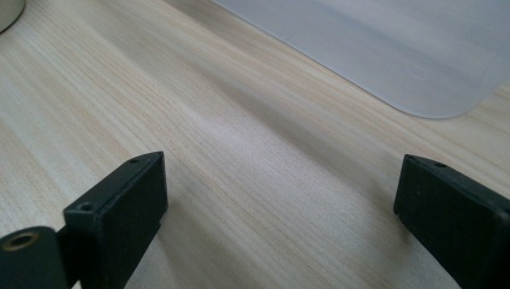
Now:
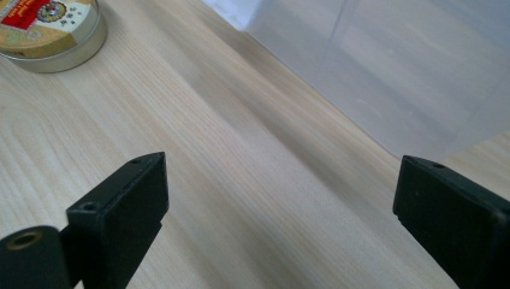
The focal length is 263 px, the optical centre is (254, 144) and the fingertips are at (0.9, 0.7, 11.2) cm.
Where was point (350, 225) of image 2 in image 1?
[355, 212]
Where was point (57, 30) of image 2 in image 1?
out of view
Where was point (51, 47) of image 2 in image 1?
out of view
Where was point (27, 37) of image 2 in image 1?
out of view
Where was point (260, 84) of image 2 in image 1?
[216, 46]
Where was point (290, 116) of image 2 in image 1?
[256, 77]
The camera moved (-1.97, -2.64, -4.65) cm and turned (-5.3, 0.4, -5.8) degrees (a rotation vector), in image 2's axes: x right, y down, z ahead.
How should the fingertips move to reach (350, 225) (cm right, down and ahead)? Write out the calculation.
Match in image 1: (355, 212)
Lens distortion: small
Corrected for the turn = (355, 212) rotated by (5.3, -0.4, 5.8) degrees = (345, 196)
Shift in y = 196 - 225 = -29 px
Pixels from centre = 196 - 144 = 52 px
Depth = (focal length × move down - pixels from centre × move ahead) / shift = (263 × (-2.64) - 52 × (-4.65)) / (-29) = (-694.32 - (-241.8)) / (-29) = -452.52 / (-29) = 15.6 cm
Right of the camera = (x - centre x) × depth / focal length = (350 - 254) × 15.6 / 263 = 5.7 cm
Down from the camera = (y - centre y) × depth / focal length = (225 - 144) × 15.6 / 263 = 4.8 cm
Offset = (right, down, depth) - fingertips = (5.7, 4.8, 15.6) - (0.9, 0.7, 11.2) = (4.8, 4.1, 4.4) cm
Would closing now pinch that exact spot? no
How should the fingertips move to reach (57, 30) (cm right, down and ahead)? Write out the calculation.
Match in image 1: out of view, so can't triangulate
Depth ≈ 16.1 cm
Right of the camera = (x - centre x) × depth / focal length = (57 - 254) × 16.1 / 263 = -12.1 cm
Down from the camera = (y - centre y) × depth / focal length = (30 - 144) × 16.1 / 263 = -7.0 cm
Offset = (right, down, depth) - fingertips = (-12.1, -7.0, 16.1) - (0.9, 0.7, 11.2) = (-13.0, -7.7, 4.9) cm
Would closing now pinch that exact spot? no
